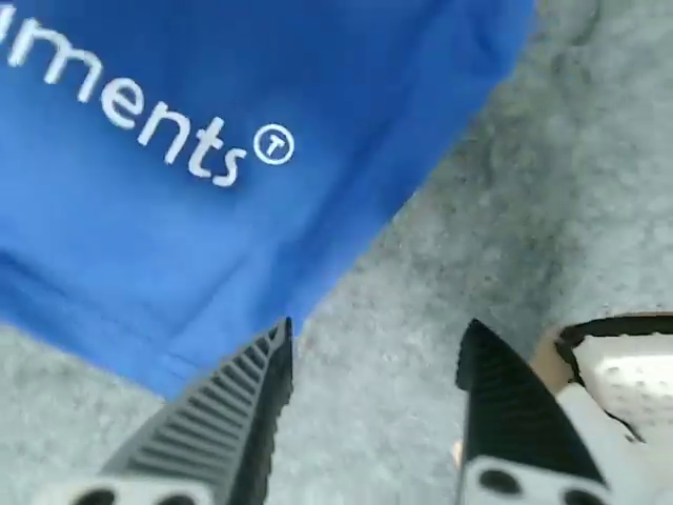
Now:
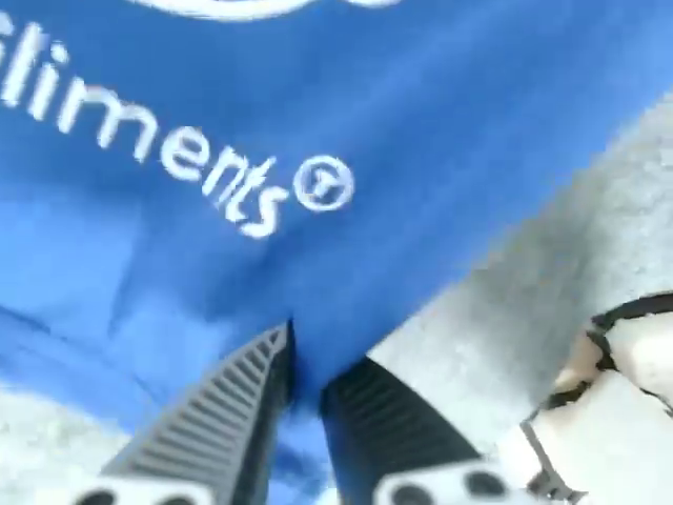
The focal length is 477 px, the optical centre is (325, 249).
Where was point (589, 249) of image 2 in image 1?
[559, 255]
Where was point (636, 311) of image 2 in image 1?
[611, 330]
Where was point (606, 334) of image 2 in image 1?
[574, 349]
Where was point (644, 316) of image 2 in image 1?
[618, 336]
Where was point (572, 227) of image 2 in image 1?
[540, 227]
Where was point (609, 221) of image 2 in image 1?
[582, 227]
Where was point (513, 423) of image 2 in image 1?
hidden
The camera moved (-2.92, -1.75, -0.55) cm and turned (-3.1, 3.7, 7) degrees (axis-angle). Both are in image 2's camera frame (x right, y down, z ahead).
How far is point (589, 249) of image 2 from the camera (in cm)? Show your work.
Same point in image 1: (559, 255)
Lens distortion: small
Without the rotation = (559, 255) rotated by (3.1, -3.7, -7) degrees = (520, 203)
Disparity in x = 520 − 589 = -69 px
Pixels from centre = 520 − 325 = 195 px
Depth = (focal length × move right − pixels from centre × move ahead) ÷ disparity = (477 × (-2.92) − 195 × (-0.55)) ÷ (-69) = (-1392.84 − (-107.25)) ÷ (-69) = -1285.59 ÷ (-69) = 18.6 cm
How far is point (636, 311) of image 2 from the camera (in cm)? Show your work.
Same point in image 1: (611, 330)
Lens distortion: small
Without the rotation = (611, 330) rotated by (3.1, -3.7, -7) degrees = (575, 269)
Disparity in x = 575 − 636 = -61 px
Pixels from centre = 575 − 325 = 250 px
Depth = (focal length × move right − pixels from centre × move ahead) ÷ disparity = (477 × (-2.92) − 250 × (-0.55)) ÷ (-61) = (-1392.84 − (-137.5)) ÷ (-61) = -1255.34 ÷ (-61) = 20.6 cm
